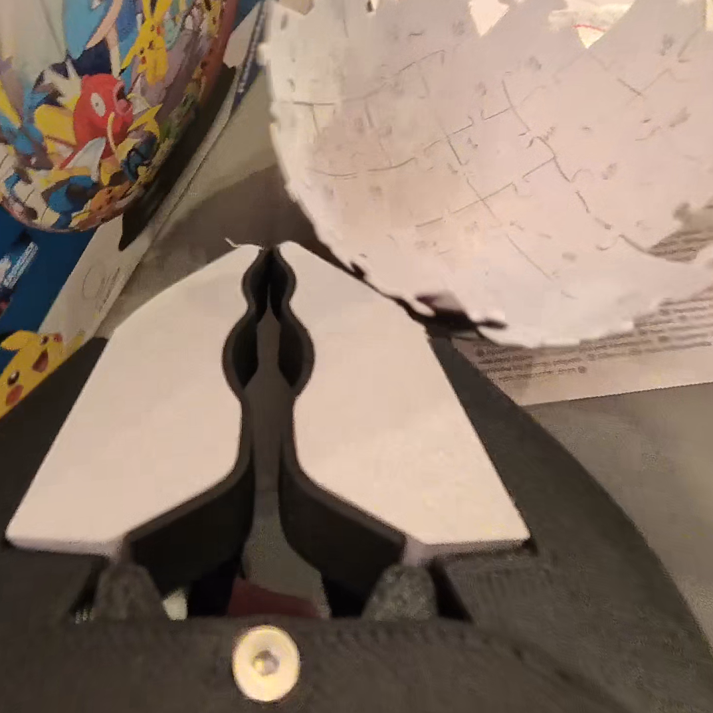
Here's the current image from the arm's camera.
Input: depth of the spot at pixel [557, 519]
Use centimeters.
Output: About 7.3 cm.
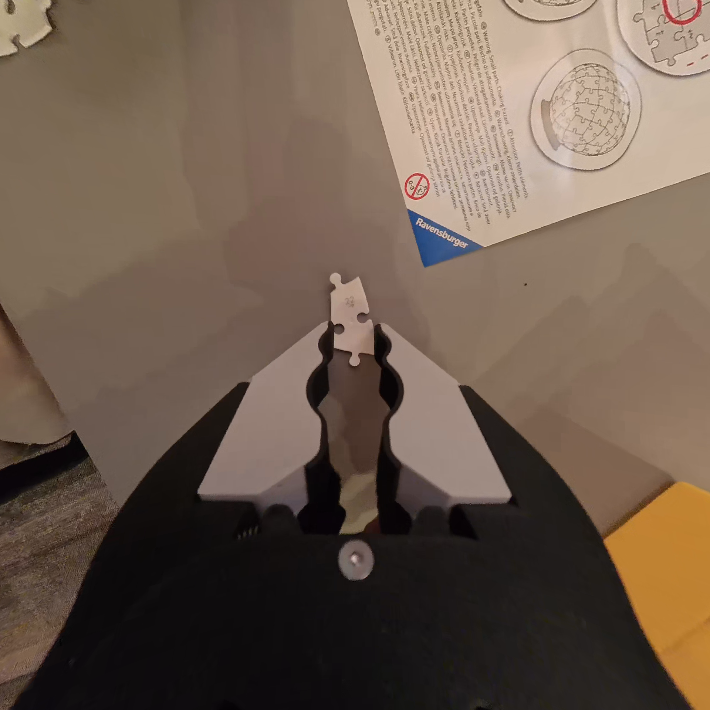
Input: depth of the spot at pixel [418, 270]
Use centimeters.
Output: About 15.1 cm.
